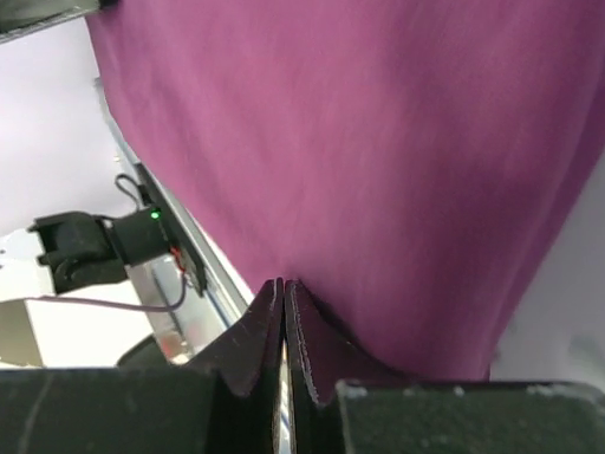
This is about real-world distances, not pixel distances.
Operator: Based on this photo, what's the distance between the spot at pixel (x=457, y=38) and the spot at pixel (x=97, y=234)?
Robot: 497mm.
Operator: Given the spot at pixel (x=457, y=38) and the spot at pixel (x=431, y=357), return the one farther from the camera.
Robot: The spot at pixel (x=431, y=357).
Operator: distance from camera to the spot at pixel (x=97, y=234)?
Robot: 512mm.
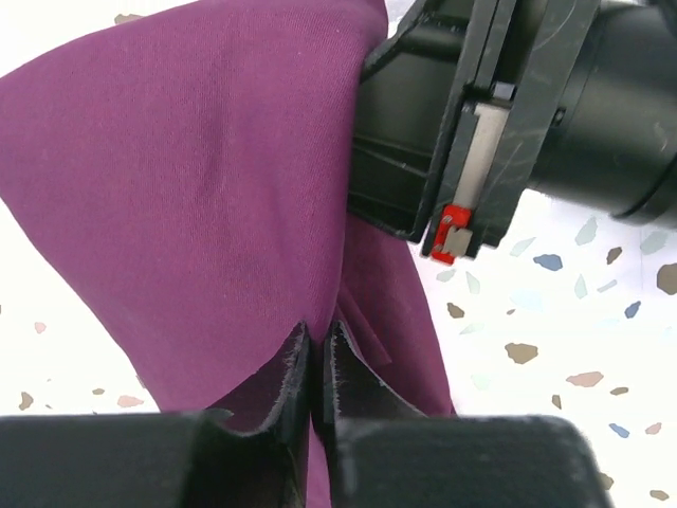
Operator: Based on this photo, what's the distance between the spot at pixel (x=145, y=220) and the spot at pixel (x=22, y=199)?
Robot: 62mm.
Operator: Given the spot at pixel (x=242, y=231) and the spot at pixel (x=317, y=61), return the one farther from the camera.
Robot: The spot at pixel (x=242, y=231).
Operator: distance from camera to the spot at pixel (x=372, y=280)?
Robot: 185mm.
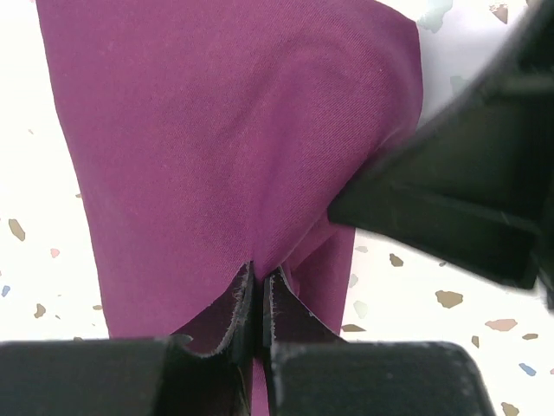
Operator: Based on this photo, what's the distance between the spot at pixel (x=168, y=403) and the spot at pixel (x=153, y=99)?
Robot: 173mm.
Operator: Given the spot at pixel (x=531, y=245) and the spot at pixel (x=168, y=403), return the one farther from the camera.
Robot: The spot at pixel (x=531, y=245).
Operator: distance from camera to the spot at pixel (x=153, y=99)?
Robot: 177mm.
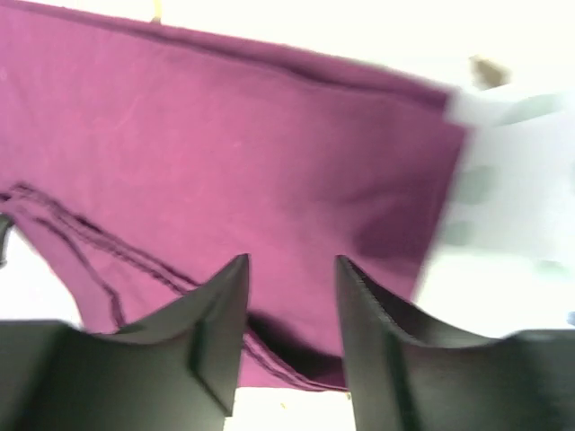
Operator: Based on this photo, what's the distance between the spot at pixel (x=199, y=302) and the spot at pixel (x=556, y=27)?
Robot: 113mm.
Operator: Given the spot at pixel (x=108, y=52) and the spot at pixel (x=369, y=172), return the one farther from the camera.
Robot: The spot at pixel (x=108, y=52).
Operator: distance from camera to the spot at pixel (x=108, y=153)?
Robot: 245mm.
